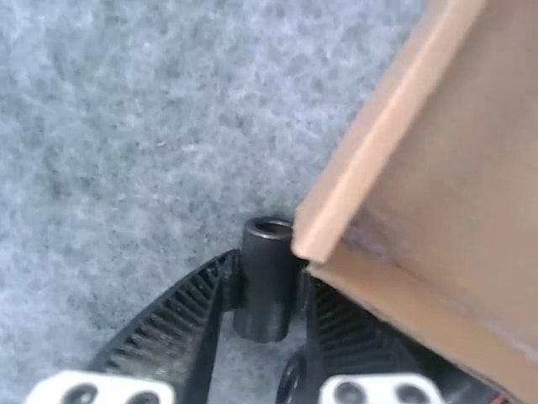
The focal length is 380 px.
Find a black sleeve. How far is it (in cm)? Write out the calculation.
Location: (265, 290)
Endpoints: (264, 342), (277, 218)
Size in pixels = √((277 − 264)² + (342 − 218)²) = 125 px
Real size ≈ 4.3 cm
Distance from the camera = focal length × real size / size in pixels = 380 × 4.3 / 125 = 13.1 cm
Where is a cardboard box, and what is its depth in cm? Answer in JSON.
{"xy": [420, 178], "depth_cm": 13.4}
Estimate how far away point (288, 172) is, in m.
0.141
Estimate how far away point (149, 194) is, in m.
0.147
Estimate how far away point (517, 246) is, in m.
0.135
